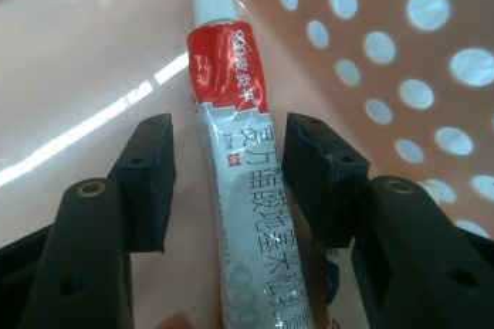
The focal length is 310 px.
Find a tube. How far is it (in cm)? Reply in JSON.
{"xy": [264, 290], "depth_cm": 9.4}
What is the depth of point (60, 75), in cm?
11.1
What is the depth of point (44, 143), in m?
0.108
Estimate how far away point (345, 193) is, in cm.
7.1
